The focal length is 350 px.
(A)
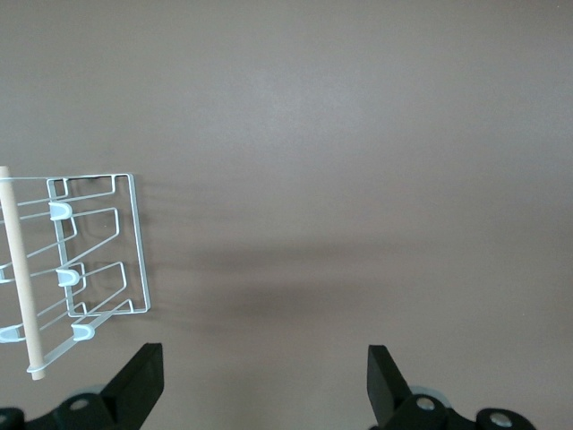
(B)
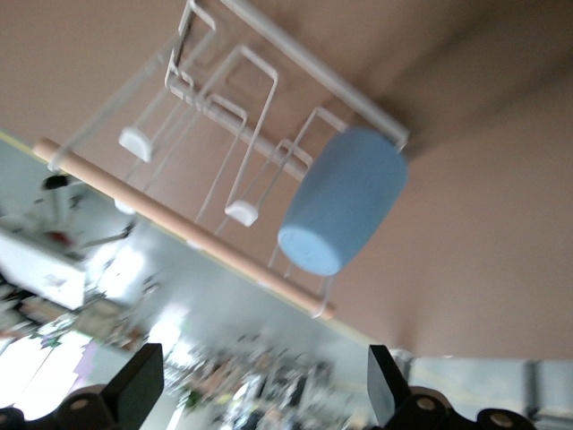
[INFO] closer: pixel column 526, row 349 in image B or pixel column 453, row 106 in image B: pixel column 453, row 106 in image B
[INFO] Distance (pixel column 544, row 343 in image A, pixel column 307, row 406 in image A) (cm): 41
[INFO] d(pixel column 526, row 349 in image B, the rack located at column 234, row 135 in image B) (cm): 64
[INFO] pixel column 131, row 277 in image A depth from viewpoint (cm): 57
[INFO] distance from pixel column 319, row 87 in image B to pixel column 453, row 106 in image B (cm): 12
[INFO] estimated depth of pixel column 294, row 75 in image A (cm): 52
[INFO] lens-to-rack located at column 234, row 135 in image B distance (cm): 41
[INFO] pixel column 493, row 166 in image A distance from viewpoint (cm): 53
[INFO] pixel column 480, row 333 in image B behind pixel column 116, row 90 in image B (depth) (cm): 22
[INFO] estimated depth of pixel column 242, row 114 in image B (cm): 38
